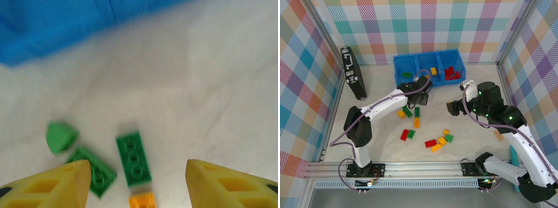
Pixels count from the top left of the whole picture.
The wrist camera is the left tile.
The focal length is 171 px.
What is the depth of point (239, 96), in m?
0.235
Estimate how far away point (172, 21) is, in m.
0.248
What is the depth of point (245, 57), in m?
0.240
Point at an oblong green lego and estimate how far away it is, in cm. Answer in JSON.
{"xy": [133, 159], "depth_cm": 21.3}
